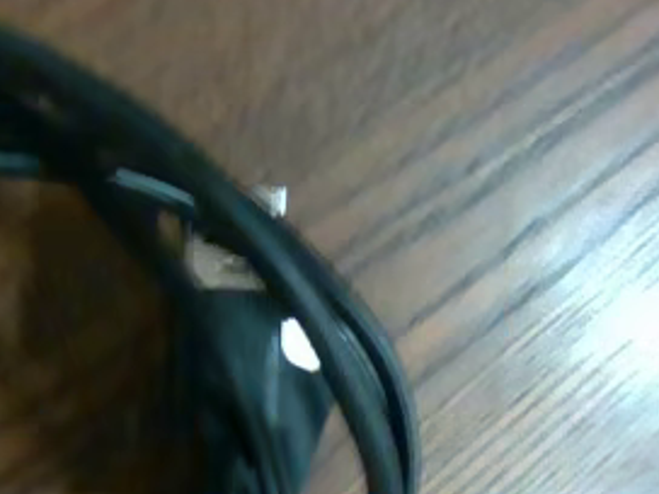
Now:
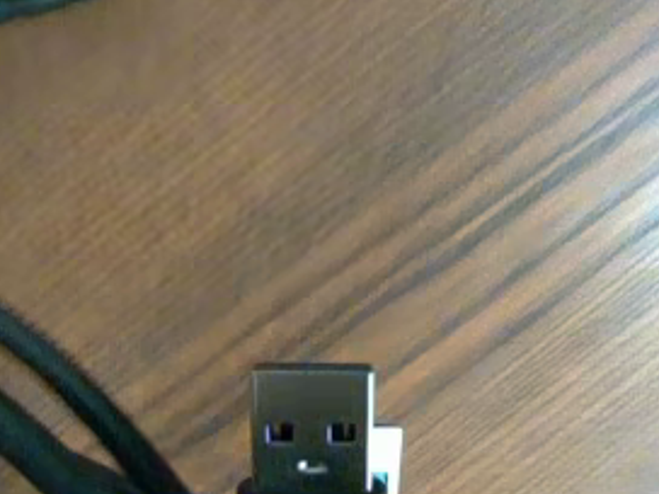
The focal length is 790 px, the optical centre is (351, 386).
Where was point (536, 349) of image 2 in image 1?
[516, 340]
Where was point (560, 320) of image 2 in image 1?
[539, 309]
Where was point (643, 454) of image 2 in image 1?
[607, 454]
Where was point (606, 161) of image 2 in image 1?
[585, 146]
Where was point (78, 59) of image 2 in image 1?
out of view
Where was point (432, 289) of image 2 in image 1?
[418, 266]
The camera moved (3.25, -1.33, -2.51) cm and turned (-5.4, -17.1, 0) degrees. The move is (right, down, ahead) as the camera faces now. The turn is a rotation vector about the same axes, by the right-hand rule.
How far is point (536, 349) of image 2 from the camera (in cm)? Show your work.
In image 1: (516, 340)
Lens distortion: small
With the camera's turn undone = (516, 340) rotated by (5.4, 17.1, 0) degrees = (791, 254)
Shift in x = 791 - 536 = 255 px
Pixels from centre = 791 - 351 = 440 px
Depth = (focal length × move right - pixels from centre × move ahead) / shift = (790 × 3.25 - 440 × (-2.51)) / 255 = (2567.5 - (-1104.4)) / 255 = 3671.9 / 255 = 14.4 cm
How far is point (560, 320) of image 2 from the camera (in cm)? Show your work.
In image 1: (539, 309)
Lens distortion: small
With the camera's turn undone = (539, 309) rotated by (5.4, 17.1, 0) degrees = (822, 217)
Shift in x = 822 - 560 = 262 px
Pixels from centre = 822 - 351 = 471 px
Depth = (focal length × move right - pixels from centre × move ahead) / shift = (790 × 3.25 - 471 × (-2.51)) / 262 = (2567.5 - (-1182.21)) / 262 = 3749.71 / 262 = 14.3 cm
